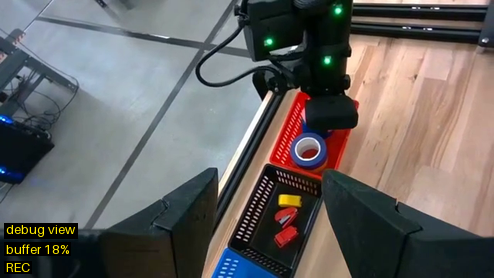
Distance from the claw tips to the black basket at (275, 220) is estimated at 0.36 metres.
